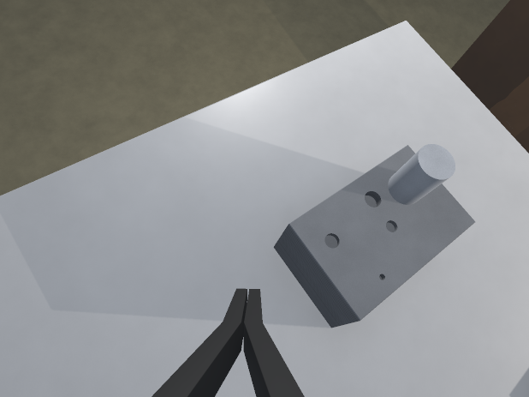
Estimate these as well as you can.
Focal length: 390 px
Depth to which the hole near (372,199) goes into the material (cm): 0.9
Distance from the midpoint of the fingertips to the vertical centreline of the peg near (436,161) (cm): 17.0
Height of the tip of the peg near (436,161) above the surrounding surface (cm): 4.7
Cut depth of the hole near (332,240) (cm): 0.5
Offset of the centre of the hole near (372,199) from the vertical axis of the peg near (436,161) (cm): 3.0
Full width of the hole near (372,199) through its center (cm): 1.4
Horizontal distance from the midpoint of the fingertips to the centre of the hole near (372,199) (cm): 14.2
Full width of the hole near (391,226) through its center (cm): 0.9
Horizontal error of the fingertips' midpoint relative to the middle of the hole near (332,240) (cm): 9.2
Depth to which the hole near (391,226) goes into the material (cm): 0.5
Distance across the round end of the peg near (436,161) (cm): 2.8
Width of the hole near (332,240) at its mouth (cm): 1.1
